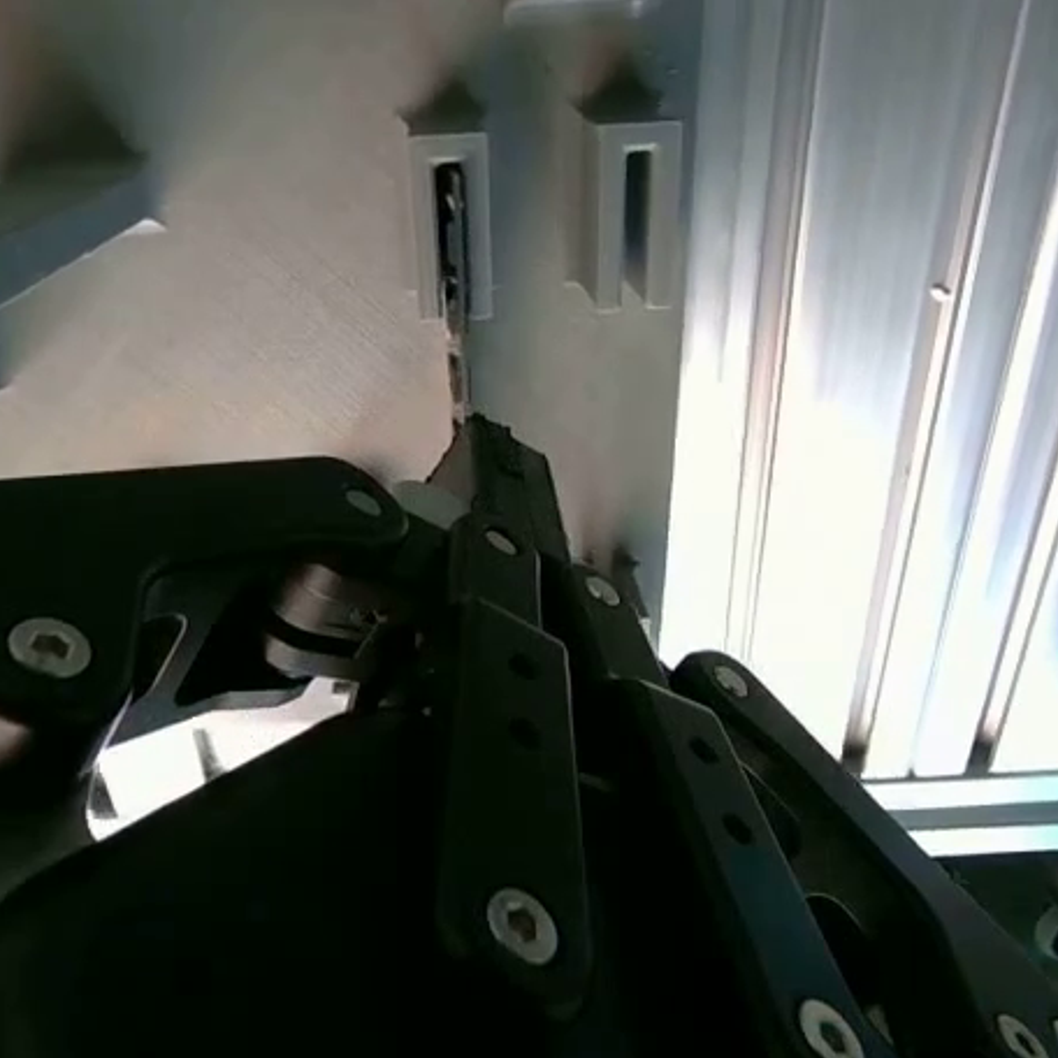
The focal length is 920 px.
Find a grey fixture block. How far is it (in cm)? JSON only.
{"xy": [627, 242], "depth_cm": 18.3}
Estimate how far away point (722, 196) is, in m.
0.20
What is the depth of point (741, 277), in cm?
20.9
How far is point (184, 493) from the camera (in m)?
0.10
